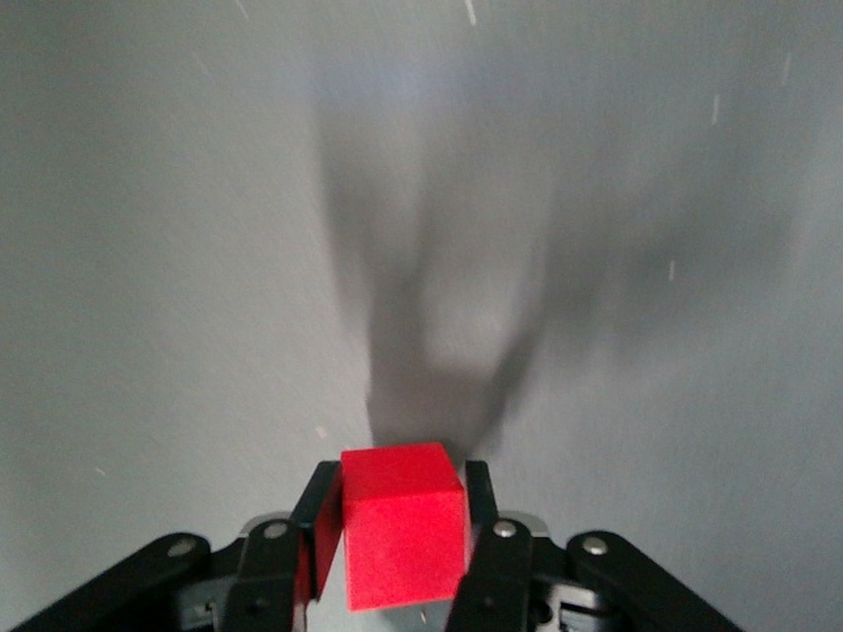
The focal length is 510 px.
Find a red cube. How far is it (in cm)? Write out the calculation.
Pixel: (402, 490)
Edges: (401, 446), (409, 604)
Size in pixels = √((409 - 401)² + (604 - 446)²) = 158 px
Physical size ≈ 4.4 cm
Distance = focal length × physical size / size in pixels = 510 × 4.4 / 158 = 14.2 cm
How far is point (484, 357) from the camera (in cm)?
17.6
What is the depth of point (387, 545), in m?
0.135
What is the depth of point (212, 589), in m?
0.105
